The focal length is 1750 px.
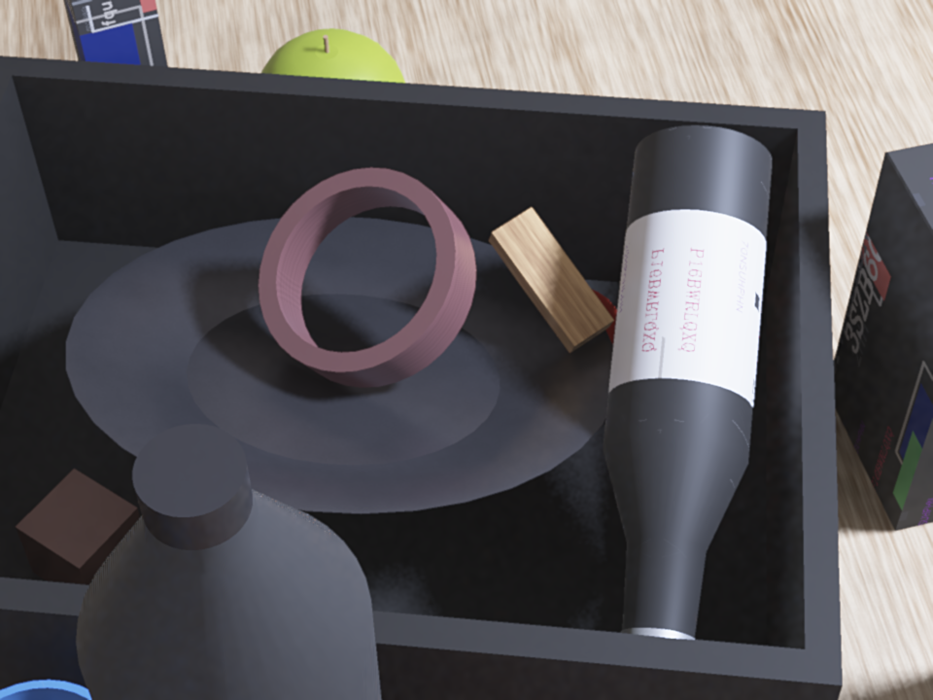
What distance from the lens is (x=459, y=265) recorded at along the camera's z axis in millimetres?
742

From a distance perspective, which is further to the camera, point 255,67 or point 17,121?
point 255,67

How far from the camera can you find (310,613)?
49.6 cm

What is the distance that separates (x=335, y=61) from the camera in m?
0.910

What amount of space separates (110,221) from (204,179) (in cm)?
6.6

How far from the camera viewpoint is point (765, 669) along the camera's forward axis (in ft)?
2.090

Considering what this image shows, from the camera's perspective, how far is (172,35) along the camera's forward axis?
1038mm

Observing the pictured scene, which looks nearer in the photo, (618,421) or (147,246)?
(618,421)

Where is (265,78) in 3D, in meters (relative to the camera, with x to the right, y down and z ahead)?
(-0.096, -0.130, 0.837)

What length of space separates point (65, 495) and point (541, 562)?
0.217 m

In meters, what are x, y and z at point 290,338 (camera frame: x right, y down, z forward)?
(-0.076, -0.005, 0.757)

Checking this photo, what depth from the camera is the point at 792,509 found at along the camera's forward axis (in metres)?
0.715

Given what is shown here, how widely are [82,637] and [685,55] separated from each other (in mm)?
617

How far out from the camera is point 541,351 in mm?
792

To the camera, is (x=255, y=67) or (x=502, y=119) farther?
(x=255, y=67)

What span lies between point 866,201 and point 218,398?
1.281ft

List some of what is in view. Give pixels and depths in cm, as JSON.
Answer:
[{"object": "bottle", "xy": [684, 361], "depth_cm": 70.8}, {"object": "plate", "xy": [310, 425], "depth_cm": 74.1}]

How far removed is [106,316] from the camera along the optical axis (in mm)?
779
